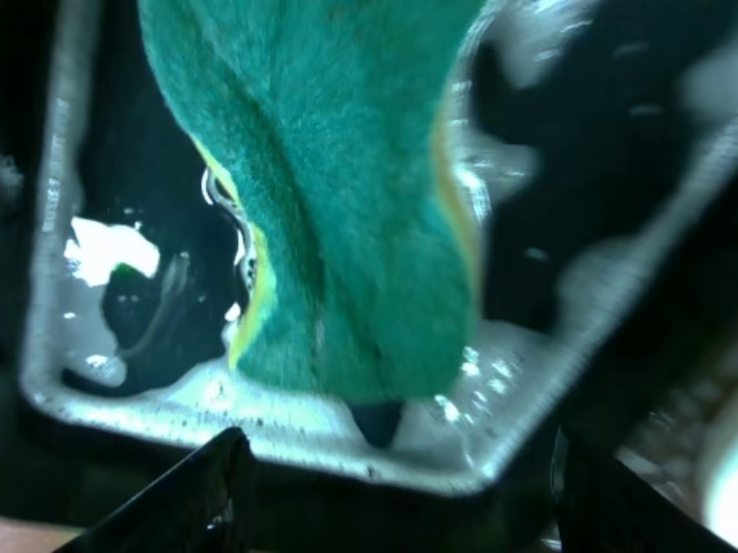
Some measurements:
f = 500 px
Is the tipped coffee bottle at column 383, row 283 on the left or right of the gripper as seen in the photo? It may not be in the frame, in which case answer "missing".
missing
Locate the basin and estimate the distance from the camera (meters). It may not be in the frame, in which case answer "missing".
column 65, row 401, 0.167 metres
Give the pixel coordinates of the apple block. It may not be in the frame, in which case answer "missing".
missing
